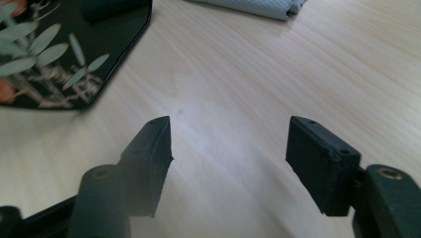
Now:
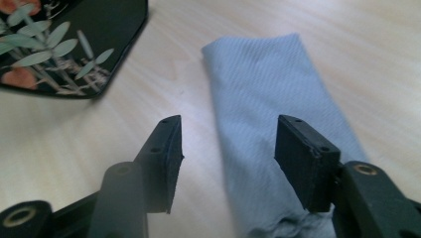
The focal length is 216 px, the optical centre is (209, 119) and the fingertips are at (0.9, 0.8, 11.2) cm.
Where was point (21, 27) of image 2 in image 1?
[1, 29]
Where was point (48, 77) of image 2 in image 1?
[29, 88]
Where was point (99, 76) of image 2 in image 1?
[90, 85]
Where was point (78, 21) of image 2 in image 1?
[71, 23]
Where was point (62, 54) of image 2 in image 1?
[48, 61]
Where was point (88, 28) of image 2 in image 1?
[82, 31]
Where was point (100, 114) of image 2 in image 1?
[88, 126]
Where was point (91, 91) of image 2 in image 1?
[80, 102]
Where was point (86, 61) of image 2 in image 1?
[77, 69]
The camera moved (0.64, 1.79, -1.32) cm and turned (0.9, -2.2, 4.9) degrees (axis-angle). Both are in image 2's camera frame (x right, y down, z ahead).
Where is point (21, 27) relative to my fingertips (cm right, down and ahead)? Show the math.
Same point in image 1: (1, 29)
Lens distortion: small
With the camera's turn undone = (1, 29) rotated by (-0.9, 2.2, -4.9) degrees = (11, 53)
Parallax in y = 53 - 27 = 26 px
Pixels from centre = 53 - 119 = -66 px
Depth = (focal length × move down - pixels from centre × move ahead) / parallax = (216 × 1.79 - (-66) × (-1.32)) / 26 = (386.64 - 87.12) / 26 = 299.52 / 26 = 11.5 cm
Right of the camera = (x - centre x) × depth / focal length = (21 - 209) × 11.5 / 216 = -10.0 cm
Down from the camera = (y - centre y) × depth / focal length = (27 - 119) × 11.5 / 216 = -4.9 cm
Offset = (right, down, depth) - fingertips = (-10.0, -4.9, 11.5) - (0.9, 0.8, 11.2) = (-10.9, -5.7, 0.3) cm
Between the fingers? no
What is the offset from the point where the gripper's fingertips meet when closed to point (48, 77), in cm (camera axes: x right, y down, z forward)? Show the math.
Same point in image 1: (29, 88)
Lens distortion: small
With the camera's turn undone = (29, 88) rotated by (-0.9, 2.2, -4.9) degrees = (41, 107)
Parallax in y = 107 - 77 = 30 px
Pixels from centre = 107 - 119 = -12 px
Depth = (focal length × move down - pixels from centre × move ahead) / parallax = (216 × 1.79 - (-12) × (-1.32)) / 30 = (386.64 - 15.84) / 30 = 370.8 / 30 = 12.4 cm
Right of the camera ≈ -9.4 cm
Down from the camera ≈ -2.4 cm
Offset = (right, down, depth) - fingertips = (-9.4, -2.4, 12.4) - (0.9, 0.8, 11.2) = (-10.3, -3.2, 1.2) cm
Between the fingers? no
